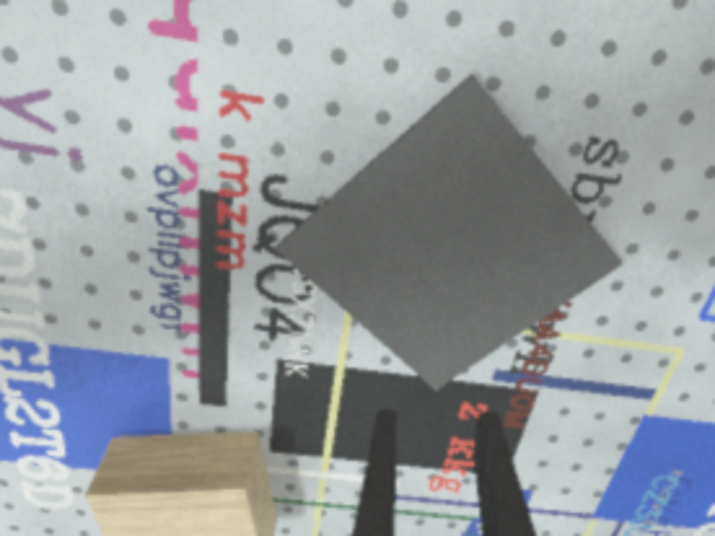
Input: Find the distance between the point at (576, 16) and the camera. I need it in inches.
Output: The estimated depth of the point at (576, 16) from the camera is 7.5 inches.
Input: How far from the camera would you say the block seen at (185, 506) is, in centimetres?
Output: From where the picture was taken, the block seen at (185, 506) is about 25.3 centimetres away.
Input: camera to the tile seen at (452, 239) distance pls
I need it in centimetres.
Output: The depth of the tile seen at (452, 239) is 22.4 centimetres.
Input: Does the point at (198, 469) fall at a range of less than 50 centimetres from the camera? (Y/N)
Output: Y
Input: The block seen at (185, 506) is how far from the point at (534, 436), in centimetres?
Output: The real-world distance between the point at (534, 436) and the block seen at (185, 506) is approximately 14.3 centimetres.
